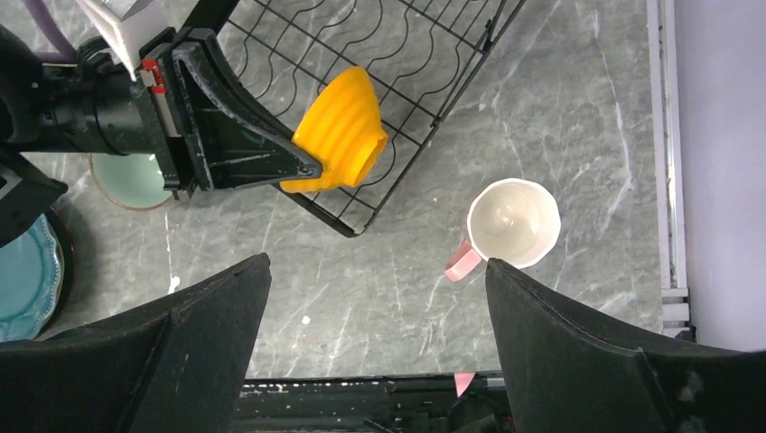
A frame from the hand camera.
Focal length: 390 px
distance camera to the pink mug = 0.40 m
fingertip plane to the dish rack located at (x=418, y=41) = 0.37 m
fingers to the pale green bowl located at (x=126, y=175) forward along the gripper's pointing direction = 0.25 m
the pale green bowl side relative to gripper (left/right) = left
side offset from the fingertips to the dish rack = right 0.04 m
